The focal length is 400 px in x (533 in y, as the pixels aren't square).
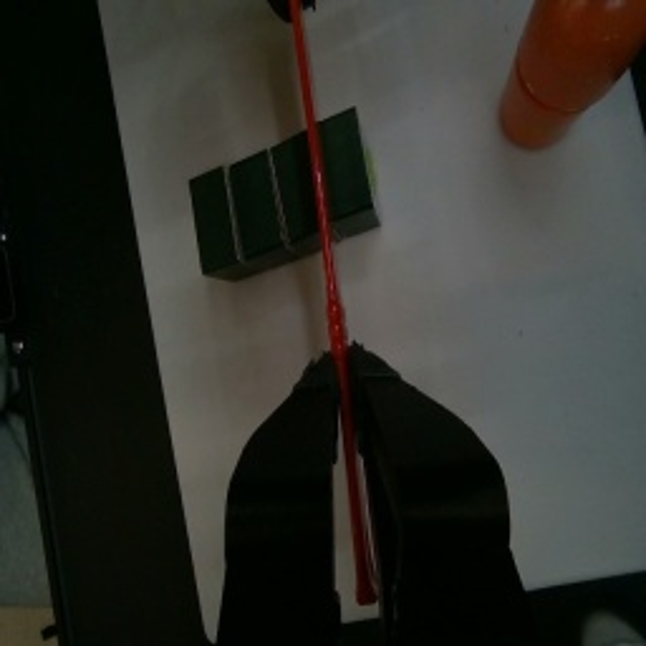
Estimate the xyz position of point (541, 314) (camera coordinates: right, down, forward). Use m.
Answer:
(0.104, -0.003, 0.190)

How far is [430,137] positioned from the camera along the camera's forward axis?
0.673 feet

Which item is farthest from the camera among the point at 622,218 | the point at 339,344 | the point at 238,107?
the point at 238,107

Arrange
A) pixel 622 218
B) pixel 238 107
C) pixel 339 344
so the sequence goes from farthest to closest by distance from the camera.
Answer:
pixel 238 107 → pixel 622 218 → pixel 339 344

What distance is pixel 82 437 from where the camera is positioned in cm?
25.1

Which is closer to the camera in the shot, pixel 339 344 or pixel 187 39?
pixel 339 344

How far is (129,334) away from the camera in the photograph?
243 millimetres

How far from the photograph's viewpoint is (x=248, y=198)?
7.31 inches

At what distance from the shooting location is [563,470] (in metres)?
0.185

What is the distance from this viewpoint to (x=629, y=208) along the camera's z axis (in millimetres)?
184

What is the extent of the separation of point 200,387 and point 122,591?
11.0 centimetres

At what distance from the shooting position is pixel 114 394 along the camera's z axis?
245 mm

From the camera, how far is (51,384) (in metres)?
0.258

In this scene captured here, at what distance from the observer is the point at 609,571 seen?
7.07 inches

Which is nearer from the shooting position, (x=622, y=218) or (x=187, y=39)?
(x=622, y=218)

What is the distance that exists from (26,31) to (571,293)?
0.362m

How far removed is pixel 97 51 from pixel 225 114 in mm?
102

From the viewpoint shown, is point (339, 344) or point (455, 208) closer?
point (339, 344)

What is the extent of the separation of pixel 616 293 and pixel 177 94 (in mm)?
252

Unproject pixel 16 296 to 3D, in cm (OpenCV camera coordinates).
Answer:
(-21.0, -1.3, 26.7)

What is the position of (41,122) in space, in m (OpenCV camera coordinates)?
(-0.192, -0.101, 0.265)

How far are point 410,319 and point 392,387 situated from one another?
0.103 metres

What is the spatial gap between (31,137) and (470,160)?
284 mm
